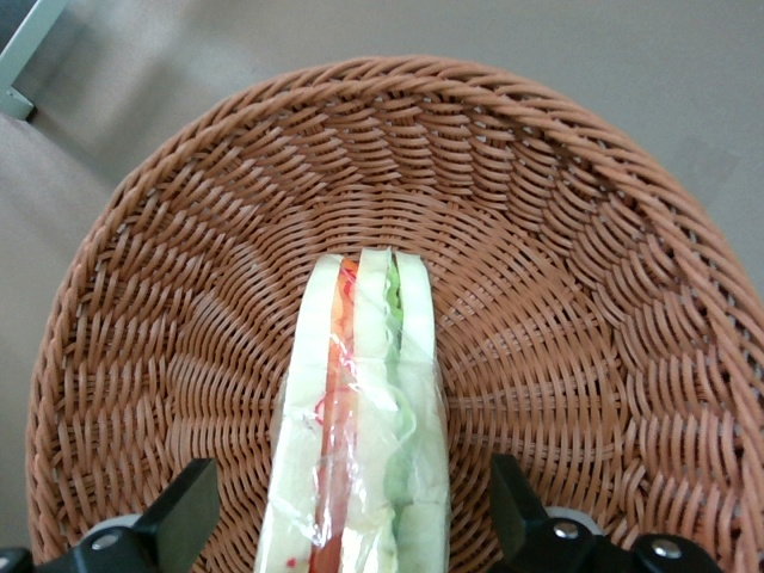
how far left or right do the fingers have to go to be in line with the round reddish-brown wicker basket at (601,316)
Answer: 10.4 cm to the right or so.
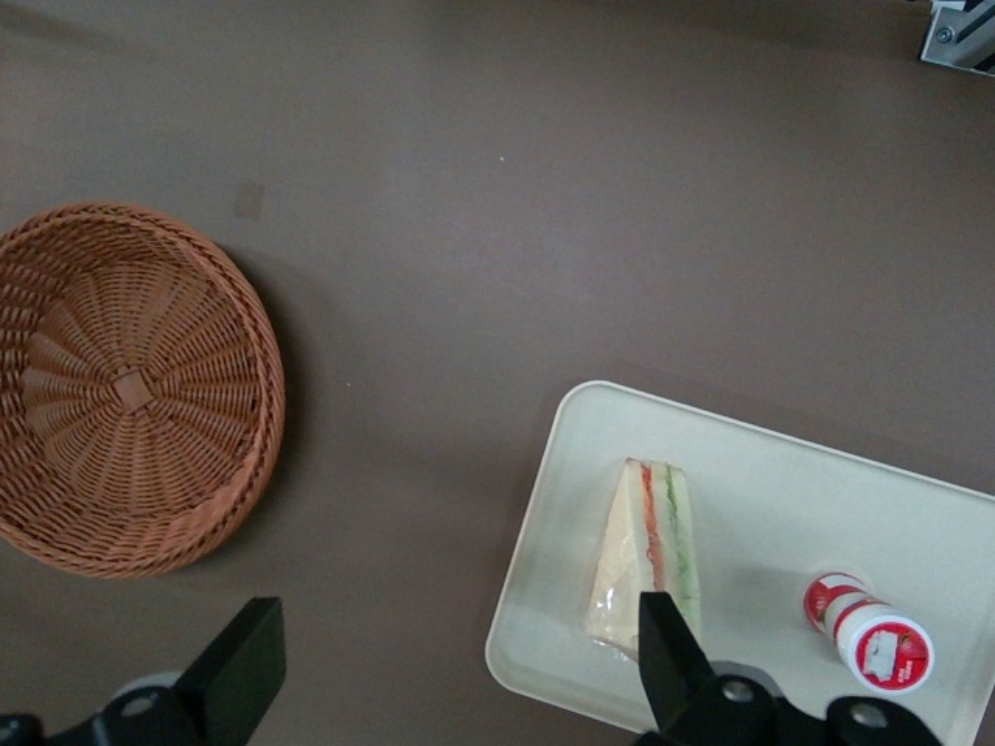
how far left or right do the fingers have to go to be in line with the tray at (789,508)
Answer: 24.0 cm to the right or so.
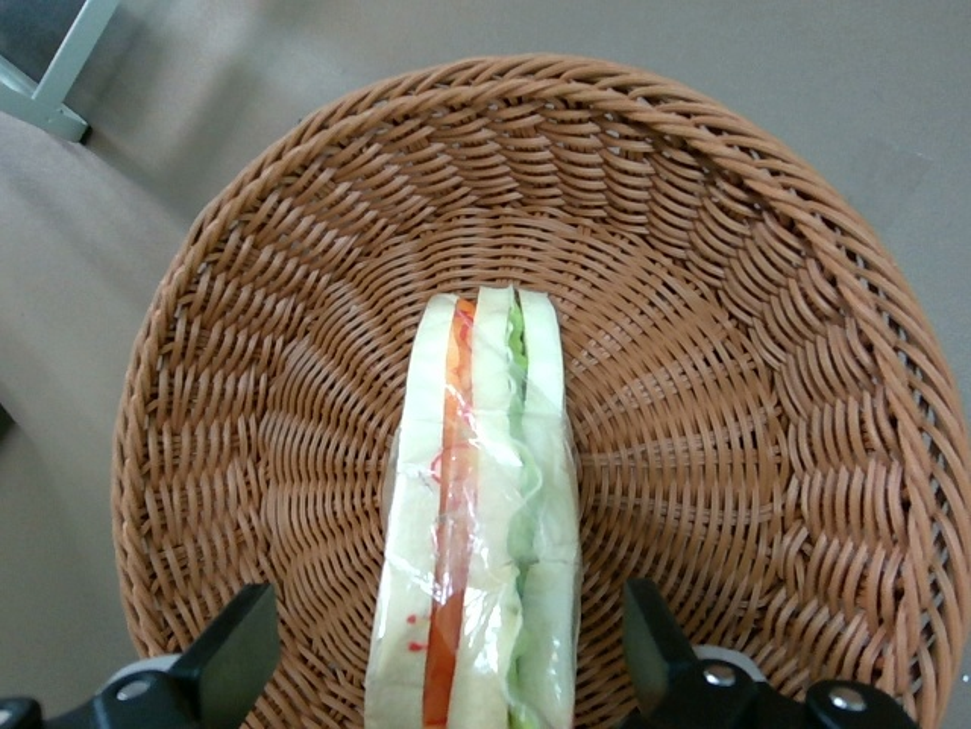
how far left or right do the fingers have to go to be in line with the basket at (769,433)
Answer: 11.3 cm to the right or so.
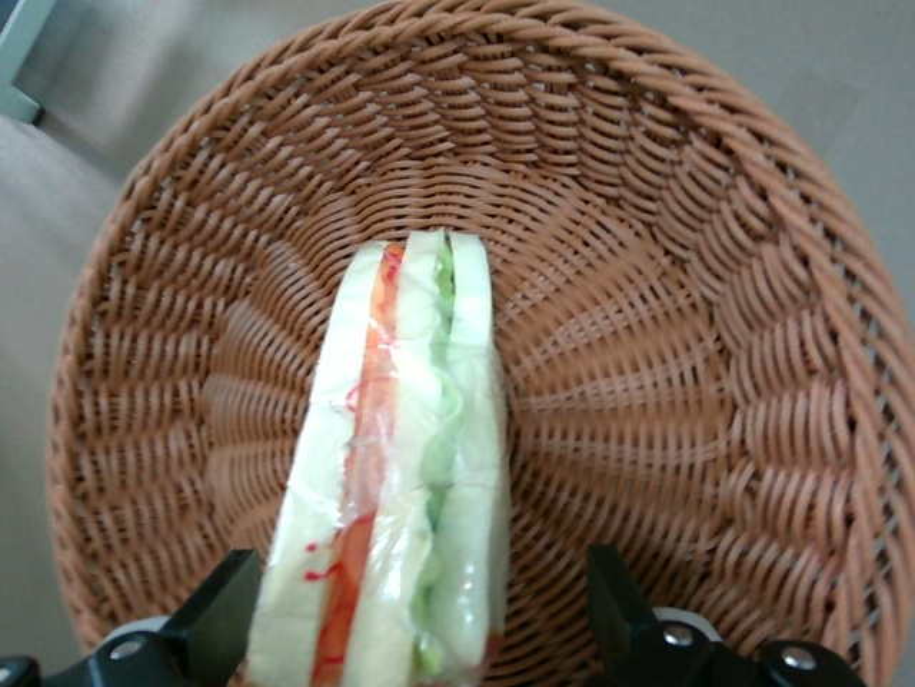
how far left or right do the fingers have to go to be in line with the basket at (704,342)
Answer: 9.7 cm to the right or so.
